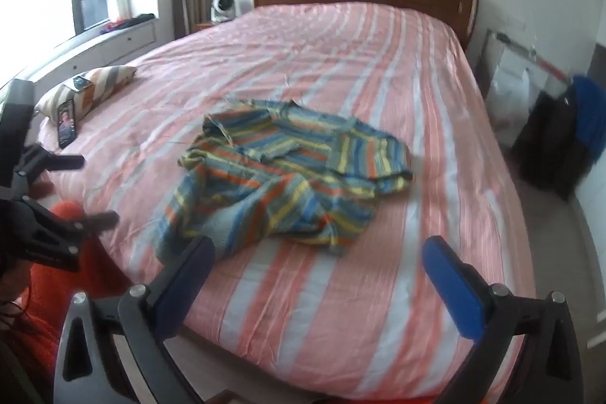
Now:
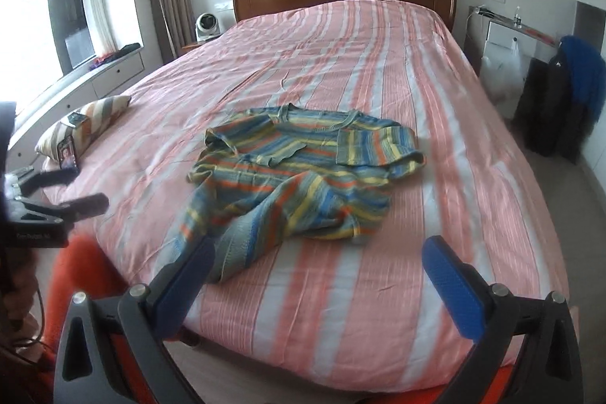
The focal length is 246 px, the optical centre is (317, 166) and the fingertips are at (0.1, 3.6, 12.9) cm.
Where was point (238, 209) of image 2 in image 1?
[224, 200]
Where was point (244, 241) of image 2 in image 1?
[225, 233]
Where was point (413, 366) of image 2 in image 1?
[370, 377]
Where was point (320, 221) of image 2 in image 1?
[301, 225]
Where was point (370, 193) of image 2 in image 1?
[355, 204]
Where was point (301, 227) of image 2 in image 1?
[282, 228]
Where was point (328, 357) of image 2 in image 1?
[290, 356]
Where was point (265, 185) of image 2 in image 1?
[253, 180]
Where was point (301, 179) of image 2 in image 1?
[289, 181]
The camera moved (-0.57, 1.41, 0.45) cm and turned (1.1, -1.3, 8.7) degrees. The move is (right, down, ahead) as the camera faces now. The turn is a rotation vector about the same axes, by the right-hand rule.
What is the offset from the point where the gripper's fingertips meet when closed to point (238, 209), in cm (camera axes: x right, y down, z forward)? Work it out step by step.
Match in image 1: (224, 200)
Lens distortion: small
With the camera's turn undone = (224, 200) rotated by (-1.1, 1.3, -8.7) degrees = (237, 218)
Shift in y = 218 - 209 = 9 px, too small to triangulate
Depth: about 34.0 cm
Right of the camera: about -11.5 cm
Down from the camera: about 6.3 cm
From the fingertips = (right, down, depth) - fingertips = (-11.5, 6.3, 34.0) - (0.1, 3.6, 12.9) = (-11.6, 2.7, 21.1) cm
If I closed now, would that point be between the fingertips? no
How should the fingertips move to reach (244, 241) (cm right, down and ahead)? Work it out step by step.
Match in image 1: (225, 233)
Lens distortion: small
With the camera's turn undone = (225, 233) rotated by (-1.1, 1.3, -8.7) degrees = (242, 250)
Shift in y = 250 - 241 = 9 px, too small to triangulate
Depth: about 29.0 cm
Right of the camera: about -9.3 cm
Down from the camera: about 9.5 cm
From the fingertips = (right, down, depth) - fingertips = (-9.3, 9.5, 29.0) - (0.1, 3.6, 12.9) = (-9.4, 5.9, 16.1) cm
If I closed now, would that point be between the fingertips? no
